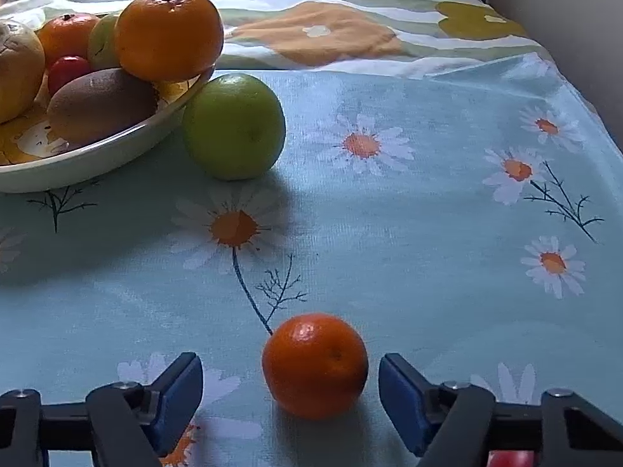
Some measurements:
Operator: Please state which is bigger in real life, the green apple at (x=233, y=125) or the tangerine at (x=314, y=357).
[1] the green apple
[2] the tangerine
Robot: 1
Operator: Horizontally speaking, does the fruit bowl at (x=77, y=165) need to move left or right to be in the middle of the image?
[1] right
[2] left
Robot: 1
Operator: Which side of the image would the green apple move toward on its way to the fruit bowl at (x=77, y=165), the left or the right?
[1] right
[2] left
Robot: 2
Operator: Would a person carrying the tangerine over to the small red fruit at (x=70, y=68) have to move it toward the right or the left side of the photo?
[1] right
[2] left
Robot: 2
